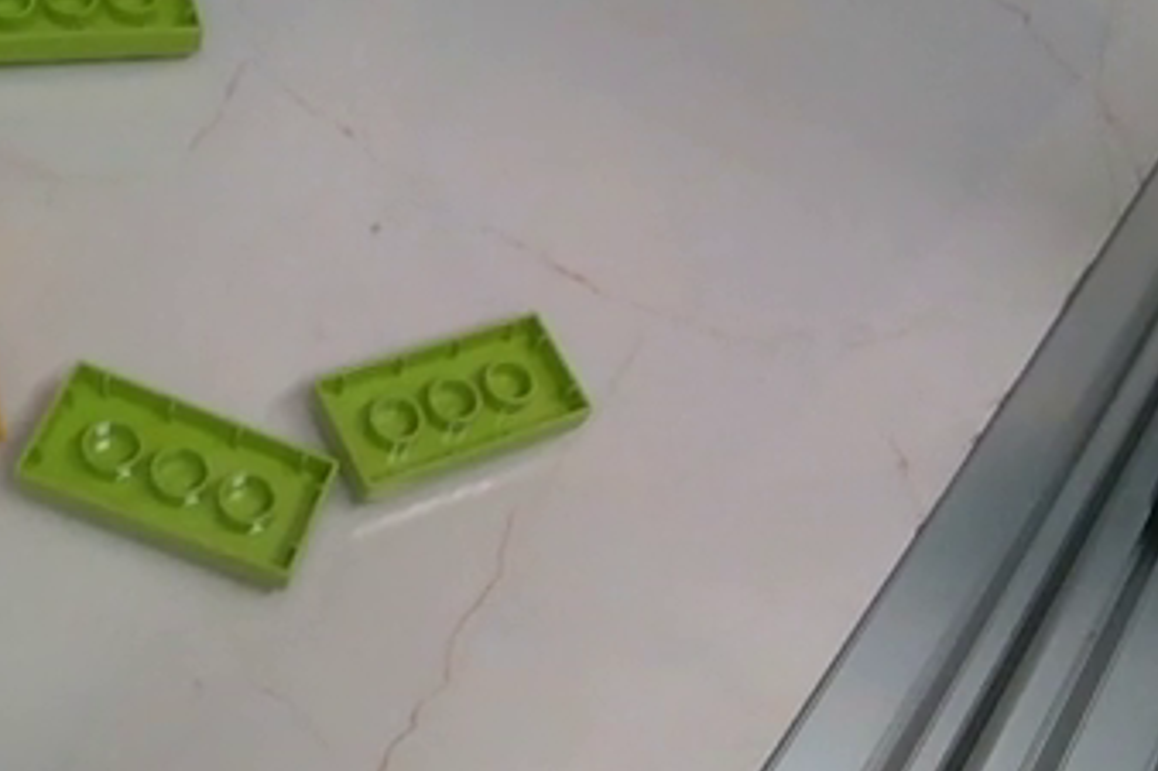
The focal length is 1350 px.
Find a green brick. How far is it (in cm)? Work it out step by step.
Pixel: (159, 471)
Edge pixels: (41, 423), (309, 527)
Apparent span = √((309 − 41)² + (527 − 423)²) = 287 px
True span ≈ 6.4 cm
Depth = focal length × true span / apparent span = 1350 × 6.4 / 287 = 30.1 cm
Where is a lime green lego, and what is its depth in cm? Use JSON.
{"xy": [121, 1], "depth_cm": 36.9}
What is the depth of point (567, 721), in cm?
31.2
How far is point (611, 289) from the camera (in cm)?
38.0
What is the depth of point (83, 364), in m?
0.305
